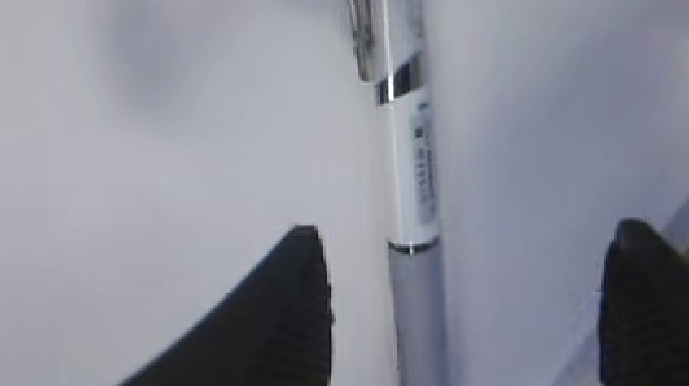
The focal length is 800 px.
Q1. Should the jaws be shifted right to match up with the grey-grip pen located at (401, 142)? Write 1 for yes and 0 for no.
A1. 0

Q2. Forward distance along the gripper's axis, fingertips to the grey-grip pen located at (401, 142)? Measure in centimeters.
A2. 5.0 cm

